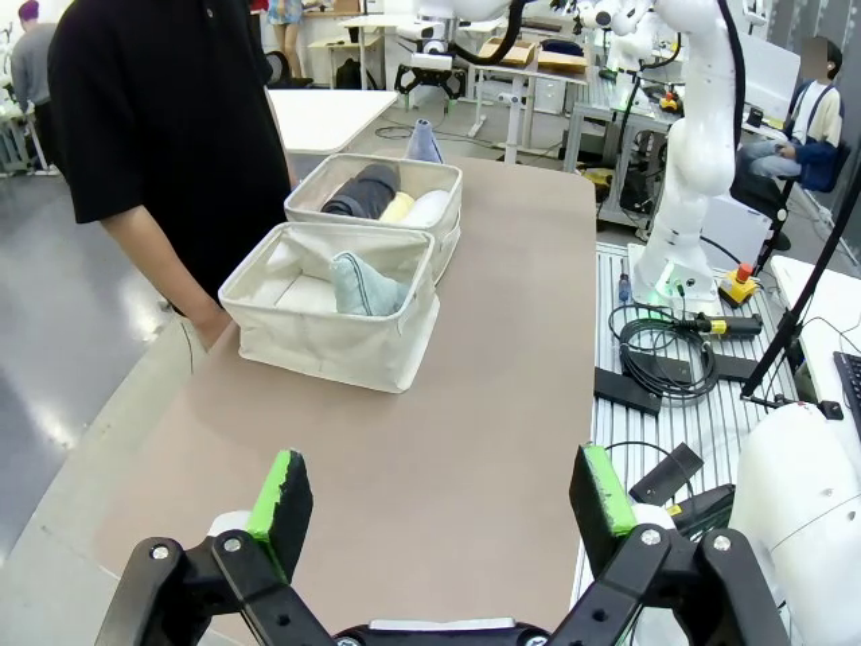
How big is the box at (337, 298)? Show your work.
Physical span ≈ 32.7 cm
Opposite edges: (230, 277), (436, 318)
Span in the image = √((436 - 230)² + (318 - 277)²) = 210 px
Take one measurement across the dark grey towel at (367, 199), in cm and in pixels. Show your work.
Physical span ≈ 8.5 cm
Opposite edges: (348, 181), (383, 213)
Span in the image = √((383 - 348)² + (213 - 181)²) = 47 px
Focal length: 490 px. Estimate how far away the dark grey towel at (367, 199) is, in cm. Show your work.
Depth = focal length · physical span / span in the image = 490 · 8.5 / 47 = 88.6 cm
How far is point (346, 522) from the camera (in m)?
0.55
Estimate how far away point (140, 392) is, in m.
1.75
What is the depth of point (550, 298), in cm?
83.6
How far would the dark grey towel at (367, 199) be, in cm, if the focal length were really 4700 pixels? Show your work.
Depth = focal length · physical span / span in the image = 4700 · 8.5 / 47 = 850.0 cm
